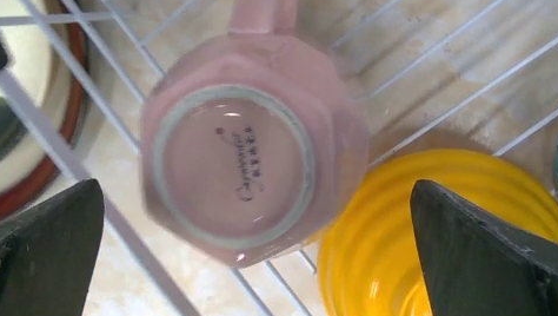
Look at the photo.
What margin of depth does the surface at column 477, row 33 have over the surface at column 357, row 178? 0.088 m
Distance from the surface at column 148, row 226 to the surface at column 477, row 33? 0.212 m
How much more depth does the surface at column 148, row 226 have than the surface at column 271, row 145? 0.161 m
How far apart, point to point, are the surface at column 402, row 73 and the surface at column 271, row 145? 0.149 m
